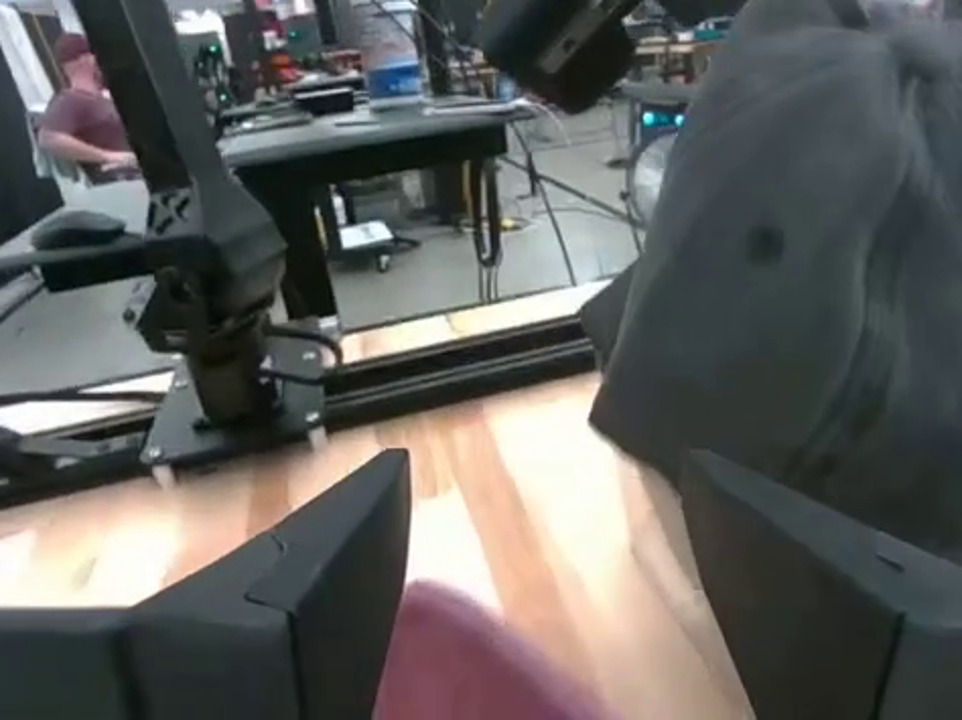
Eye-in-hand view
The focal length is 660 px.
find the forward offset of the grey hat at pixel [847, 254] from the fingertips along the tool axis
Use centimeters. Looks like 7.2 centimeters.
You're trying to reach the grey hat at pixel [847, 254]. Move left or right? The grey hat at pixel [847, 254]? right.
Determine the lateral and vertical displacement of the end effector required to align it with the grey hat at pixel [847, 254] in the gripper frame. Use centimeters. Go 8.2 centimeters right and 2.1 centimeters up.
